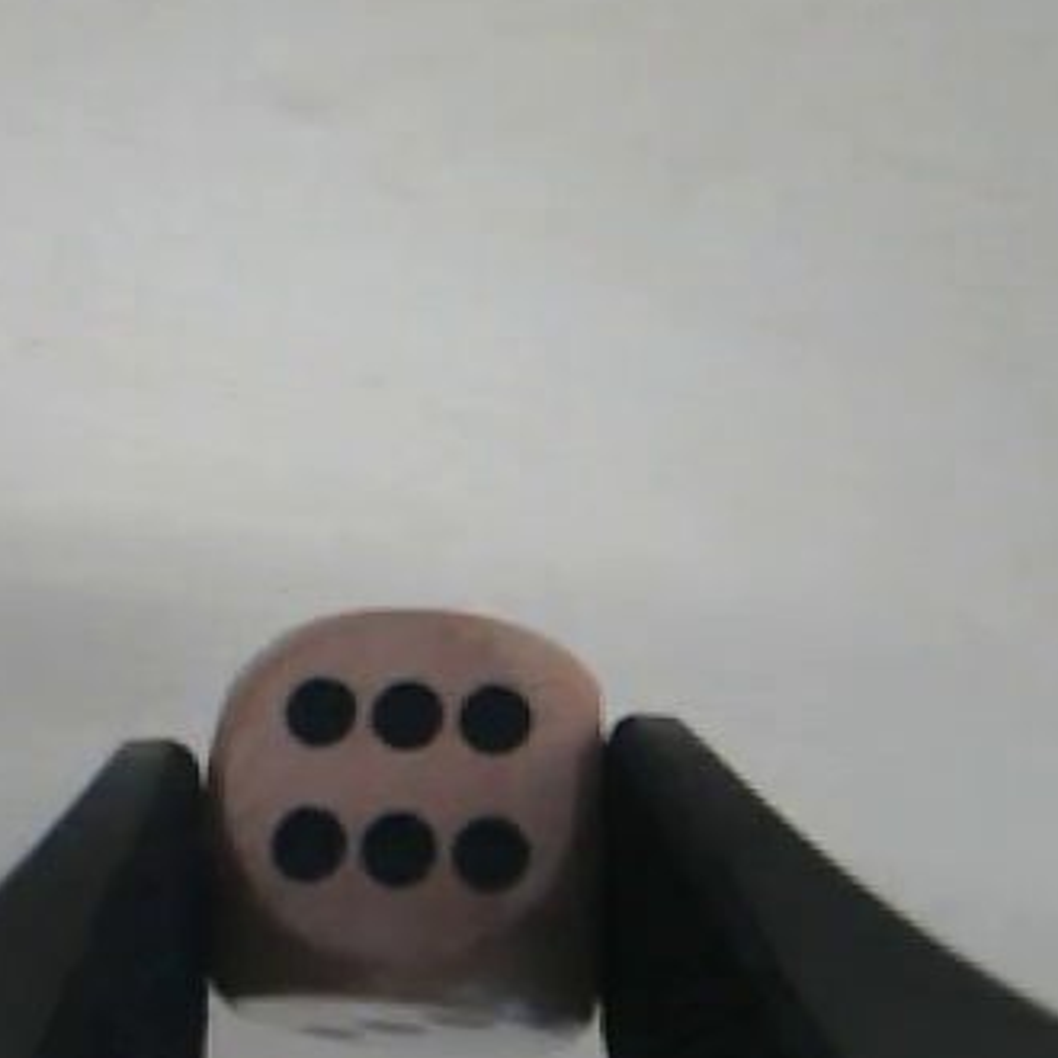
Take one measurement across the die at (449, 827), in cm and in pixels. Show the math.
True span ≈ 2.7 cm
Opposite edges: (211, 821), (599, 832)
Span in the image = √((599 - 211)² + (832 - 821)²) = 388 px
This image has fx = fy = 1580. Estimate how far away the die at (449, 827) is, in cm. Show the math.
Distance = focal length · true span / span in the image = 1580 · 2.7 / 388 = 11.0 cm
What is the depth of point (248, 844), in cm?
10.9
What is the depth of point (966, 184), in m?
0.287
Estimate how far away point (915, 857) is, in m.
0.286
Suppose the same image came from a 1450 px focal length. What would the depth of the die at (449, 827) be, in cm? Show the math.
Distance = focal length · true span / span in the image = 1450 · 2.7 / 388 = 10.1 cm
